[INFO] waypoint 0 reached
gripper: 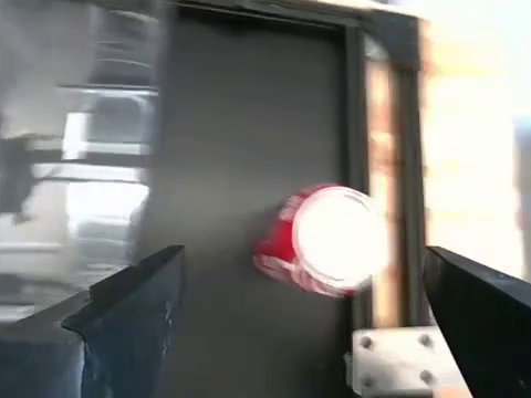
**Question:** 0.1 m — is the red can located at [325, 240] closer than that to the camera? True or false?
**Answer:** False.

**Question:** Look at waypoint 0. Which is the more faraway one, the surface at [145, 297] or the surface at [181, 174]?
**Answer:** The surface at [181, 174].

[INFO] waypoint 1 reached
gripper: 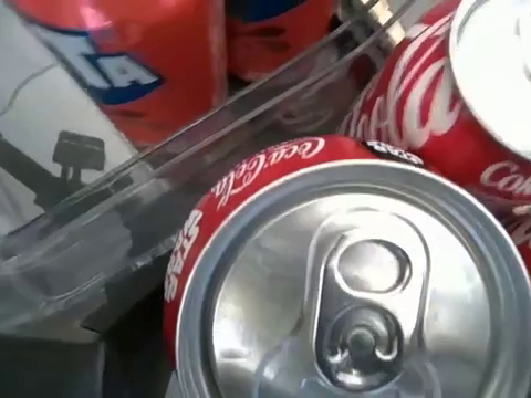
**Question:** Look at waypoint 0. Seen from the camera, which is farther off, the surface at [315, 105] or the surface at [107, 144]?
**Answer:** The surface at [315, 105].

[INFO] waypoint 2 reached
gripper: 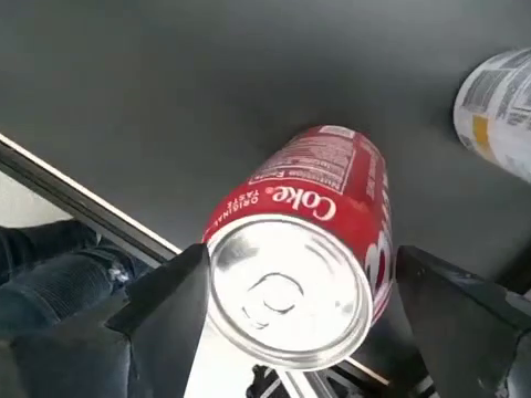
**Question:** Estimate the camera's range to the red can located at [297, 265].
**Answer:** Approximately 0.100 m.

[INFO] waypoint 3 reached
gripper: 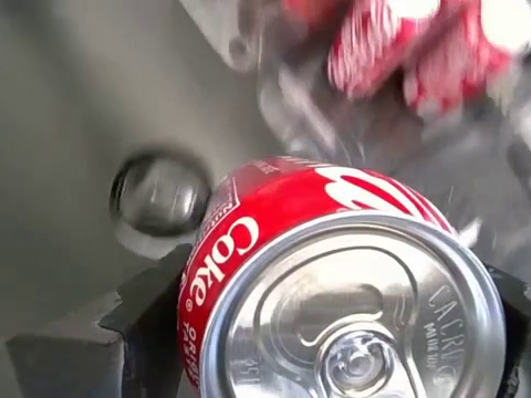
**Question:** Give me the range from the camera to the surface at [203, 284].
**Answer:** Approximately 0.070 m.

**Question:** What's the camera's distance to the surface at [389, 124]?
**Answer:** Approximately 0.411 m.

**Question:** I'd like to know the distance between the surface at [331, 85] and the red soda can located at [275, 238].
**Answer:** Approximately 0.379 m.

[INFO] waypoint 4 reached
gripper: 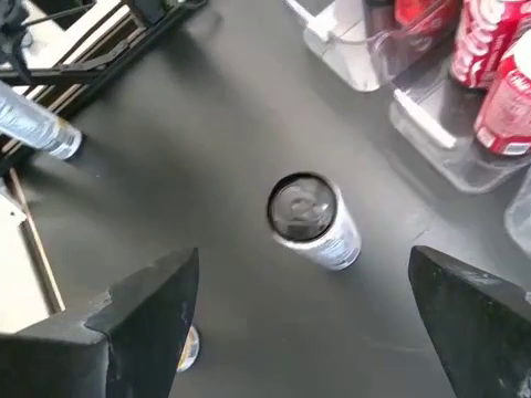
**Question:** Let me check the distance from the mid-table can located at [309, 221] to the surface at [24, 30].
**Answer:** Approximately 0.413 m.

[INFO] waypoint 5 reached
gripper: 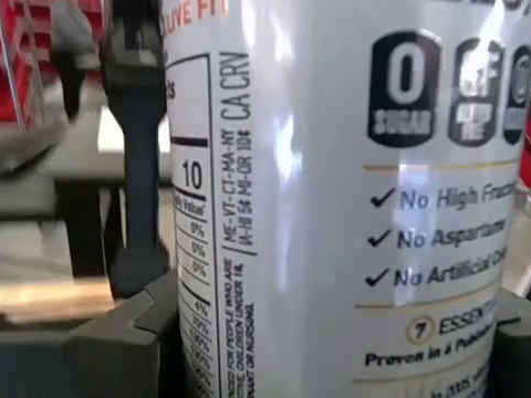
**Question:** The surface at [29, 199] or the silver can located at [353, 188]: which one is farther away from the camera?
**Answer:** The surface at [29, 199].

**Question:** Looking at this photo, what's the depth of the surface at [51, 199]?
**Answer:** Approximately 0.846 m.

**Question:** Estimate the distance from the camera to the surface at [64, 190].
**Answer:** Approximately 0.810 m.

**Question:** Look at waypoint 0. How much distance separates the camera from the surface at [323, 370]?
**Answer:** Approximately 0.311 m.

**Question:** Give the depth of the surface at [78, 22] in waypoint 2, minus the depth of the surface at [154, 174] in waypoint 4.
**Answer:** -0.312 m.

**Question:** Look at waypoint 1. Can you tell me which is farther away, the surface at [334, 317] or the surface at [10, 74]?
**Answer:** The surface at [10, 74].

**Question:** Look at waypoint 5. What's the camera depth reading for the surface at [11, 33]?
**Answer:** Approximately 1.892 m.

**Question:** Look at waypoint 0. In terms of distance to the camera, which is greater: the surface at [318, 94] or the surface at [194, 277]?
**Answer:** The surface at [318, 94].

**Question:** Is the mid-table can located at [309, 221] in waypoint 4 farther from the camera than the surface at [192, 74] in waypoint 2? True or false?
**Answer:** True.

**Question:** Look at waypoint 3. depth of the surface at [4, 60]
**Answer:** Approximately 0.354 m.

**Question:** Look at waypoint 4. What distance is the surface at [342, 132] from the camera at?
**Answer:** Approximately 0.440 m.

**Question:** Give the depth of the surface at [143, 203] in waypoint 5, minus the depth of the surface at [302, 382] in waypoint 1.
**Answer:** 0.362 m.

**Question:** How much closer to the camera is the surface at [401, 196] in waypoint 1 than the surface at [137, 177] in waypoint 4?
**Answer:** 0.458 m.

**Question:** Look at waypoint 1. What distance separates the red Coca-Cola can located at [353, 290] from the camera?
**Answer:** Approximately 0.062 m.

